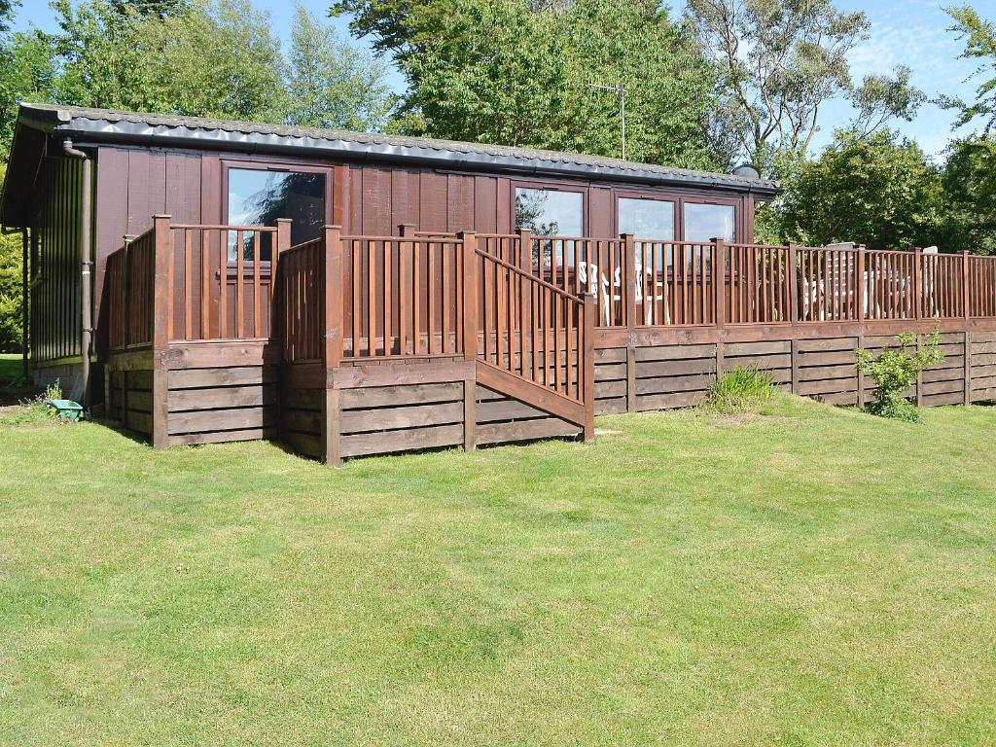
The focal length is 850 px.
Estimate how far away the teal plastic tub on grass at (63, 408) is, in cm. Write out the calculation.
Edge pixels: (49, 407), (83, 407)
True span ≈ 33.8 cm
Span in pixels = 83 - 49 = 34 px
Depth = focal length × true span / span in pixels = 850 × 33.8 / 34 = 845.0 cm
